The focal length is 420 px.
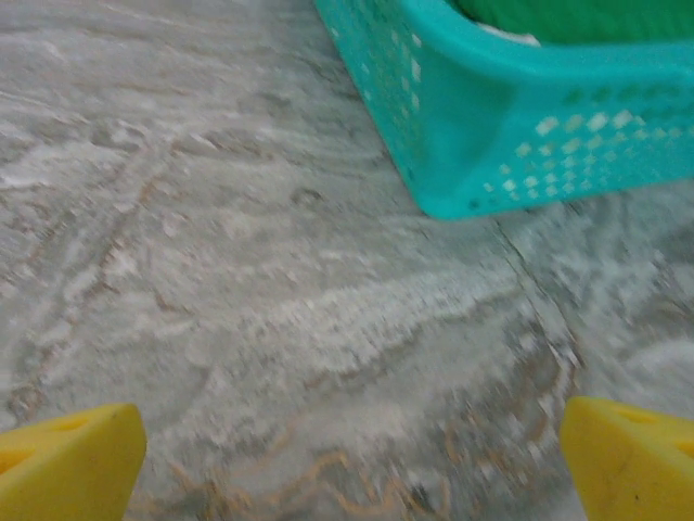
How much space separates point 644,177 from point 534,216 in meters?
0.058

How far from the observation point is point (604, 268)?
20.4 centimetres

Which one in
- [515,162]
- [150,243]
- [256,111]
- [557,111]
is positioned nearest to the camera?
[557,111]

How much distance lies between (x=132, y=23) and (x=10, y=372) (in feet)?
0.786

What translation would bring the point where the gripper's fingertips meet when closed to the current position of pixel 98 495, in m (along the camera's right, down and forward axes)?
(-0.048, 0.009, -0.014)

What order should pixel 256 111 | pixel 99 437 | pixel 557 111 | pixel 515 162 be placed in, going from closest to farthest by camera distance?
pixel 99 437, pixel 557 111, pixel 515 162, pixel 256 111

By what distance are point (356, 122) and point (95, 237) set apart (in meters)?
0.148

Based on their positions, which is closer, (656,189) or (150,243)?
(150,243)

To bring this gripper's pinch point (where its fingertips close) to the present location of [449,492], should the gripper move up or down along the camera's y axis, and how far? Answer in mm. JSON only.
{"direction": "down", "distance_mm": 42}

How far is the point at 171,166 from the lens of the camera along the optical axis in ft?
0.690

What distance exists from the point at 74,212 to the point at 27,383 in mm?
78

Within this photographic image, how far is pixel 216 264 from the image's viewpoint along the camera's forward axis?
181mm

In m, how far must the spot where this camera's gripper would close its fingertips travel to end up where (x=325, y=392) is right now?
0.064

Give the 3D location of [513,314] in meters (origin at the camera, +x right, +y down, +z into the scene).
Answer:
(0.072, 0.023, 0.184)

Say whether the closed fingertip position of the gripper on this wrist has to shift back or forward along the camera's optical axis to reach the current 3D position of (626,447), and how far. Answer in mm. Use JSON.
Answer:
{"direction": "back", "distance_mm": 19}

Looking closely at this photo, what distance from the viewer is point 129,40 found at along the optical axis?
268 mm

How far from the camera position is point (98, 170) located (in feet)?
0.667

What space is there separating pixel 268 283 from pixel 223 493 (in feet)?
0.258

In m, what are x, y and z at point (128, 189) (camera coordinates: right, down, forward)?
(-0.104, -0.034, 0.199)

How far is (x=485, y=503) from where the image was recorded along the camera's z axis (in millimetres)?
140

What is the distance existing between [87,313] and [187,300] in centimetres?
3.7

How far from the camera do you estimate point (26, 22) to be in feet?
0.873

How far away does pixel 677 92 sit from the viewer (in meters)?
0.139

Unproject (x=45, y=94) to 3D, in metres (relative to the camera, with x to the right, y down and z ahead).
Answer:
(-0.166, -0.091, 0.230)

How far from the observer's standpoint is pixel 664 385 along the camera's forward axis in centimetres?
17.2

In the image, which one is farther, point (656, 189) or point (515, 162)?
point (656, 189)
